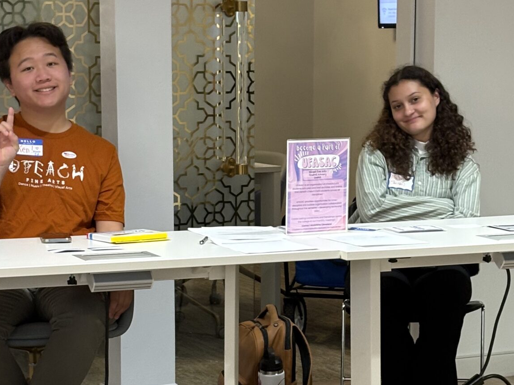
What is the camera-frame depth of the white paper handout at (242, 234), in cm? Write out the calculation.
Edges: (188, 232), (284, 228)
Real span across the line of sight ≈ 29.9 cm
Span in the image = sqrt((284 - 188)^2 + (232 - 228)^2) = 96 px
Focal length ≈ 1310 px
Depth = focal length * real span / span in the image = 1310 * 29.9 / 96 = 408.0 cm
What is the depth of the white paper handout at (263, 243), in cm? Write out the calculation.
Edges: (207, 237), (319, 250)
Real span across the line of sight ≈ 32.3 cm
Span in the image = sqrt((319 - 207)^2 + (250 - 237)^2) = 113 px
Depth = focal length * real span / span in the image = 1310 * 32.3 / 113 = 374.5 cm
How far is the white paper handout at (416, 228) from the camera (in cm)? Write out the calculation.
Edges: (388, 228), (443, 230)
Real span across the line of sight ≈ 17.3 cm
Span in the image = sqrt((443 - 388)^2 + (230 - 228)^2) = 55 px
Depth = focal length * real span / span in the image = 1310 * 17.3 / 55 = 412.1 cm
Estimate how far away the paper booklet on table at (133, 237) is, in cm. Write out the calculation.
Edges: (91, 239), (168, 235)
Real span across the line of sight ≈ 22.8 cm
Span in the image = sqrt((168 - 91)^2 + (239 - 235)^2) = 77 px
Depth = focal length * real span / span in the image = 1310 * 22.8 / 77 = 387.9 cm
